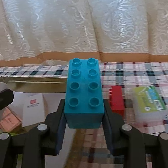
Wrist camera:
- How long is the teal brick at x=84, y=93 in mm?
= 70
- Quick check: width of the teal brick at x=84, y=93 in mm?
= 30
